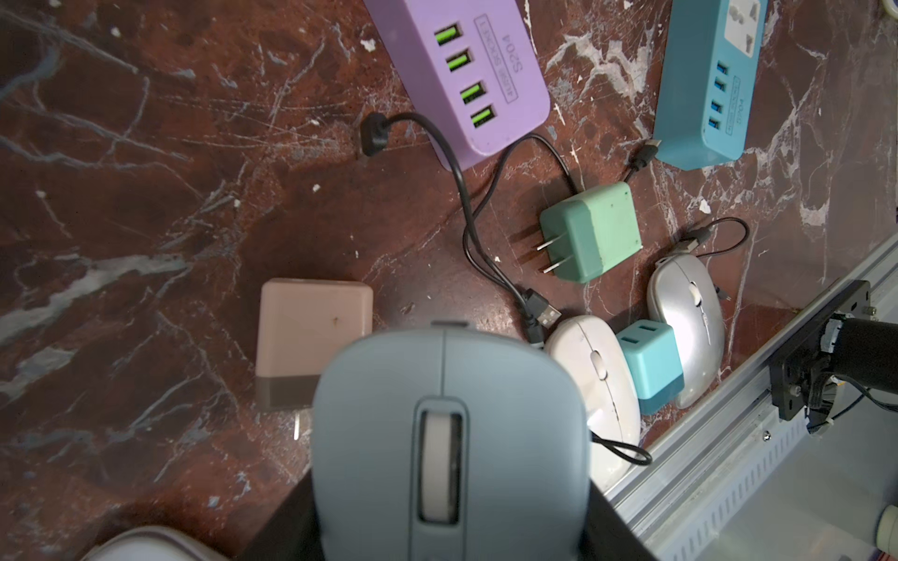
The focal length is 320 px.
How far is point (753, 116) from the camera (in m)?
0.265
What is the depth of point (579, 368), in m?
0.179
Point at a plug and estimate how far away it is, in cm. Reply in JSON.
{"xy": [372, 141], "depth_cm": 12.3}
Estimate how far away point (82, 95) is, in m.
0.107
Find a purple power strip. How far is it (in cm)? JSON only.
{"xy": [484, 55], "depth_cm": 13.1}
